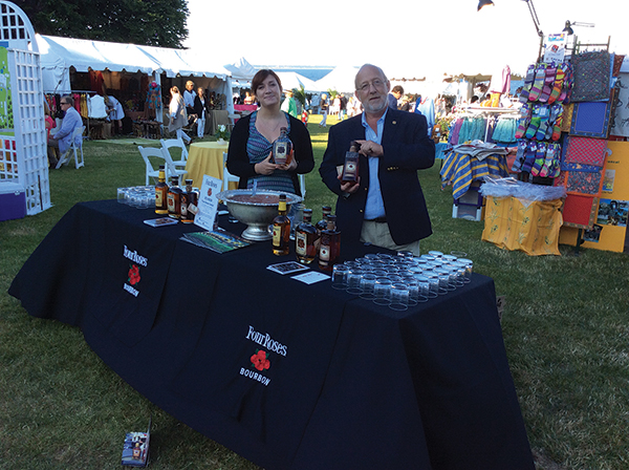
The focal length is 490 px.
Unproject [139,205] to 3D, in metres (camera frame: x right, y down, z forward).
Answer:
(-1.17, -0.20, 3.28)

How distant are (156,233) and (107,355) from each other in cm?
81

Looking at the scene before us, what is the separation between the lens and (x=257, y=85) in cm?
306

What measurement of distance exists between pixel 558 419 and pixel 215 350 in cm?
185

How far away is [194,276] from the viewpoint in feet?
7.91

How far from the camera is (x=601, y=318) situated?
386 centimetres

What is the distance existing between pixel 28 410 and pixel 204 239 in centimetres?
128

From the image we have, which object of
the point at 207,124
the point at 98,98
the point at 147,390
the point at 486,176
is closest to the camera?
the point at 147,390

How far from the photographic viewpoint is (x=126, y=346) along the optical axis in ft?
9.11

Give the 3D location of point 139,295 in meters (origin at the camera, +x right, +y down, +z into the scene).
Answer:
(-1.01, 0.35, 2.84)

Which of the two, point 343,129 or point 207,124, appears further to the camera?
point 207,124

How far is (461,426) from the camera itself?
1798mm

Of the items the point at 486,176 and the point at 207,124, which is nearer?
the point at 486,176

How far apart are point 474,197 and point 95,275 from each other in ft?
18.5

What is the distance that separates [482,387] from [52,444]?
197cm

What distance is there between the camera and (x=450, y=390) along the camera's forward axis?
1.76 m

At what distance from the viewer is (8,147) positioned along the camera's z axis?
726 centimetres

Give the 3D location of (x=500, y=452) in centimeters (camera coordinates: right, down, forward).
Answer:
(72, 84, 189)

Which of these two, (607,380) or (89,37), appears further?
(89,37)

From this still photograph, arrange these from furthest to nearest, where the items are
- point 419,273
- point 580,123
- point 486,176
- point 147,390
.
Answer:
point 486,176 → point 580,123 → point 147,390 → point 419,273

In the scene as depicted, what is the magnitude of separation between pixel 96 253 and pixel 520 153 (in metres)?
4.78

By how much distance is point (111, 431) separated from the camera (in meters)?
2.41

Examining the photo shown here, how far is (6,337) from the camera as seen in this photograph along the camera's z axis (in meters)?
3.25
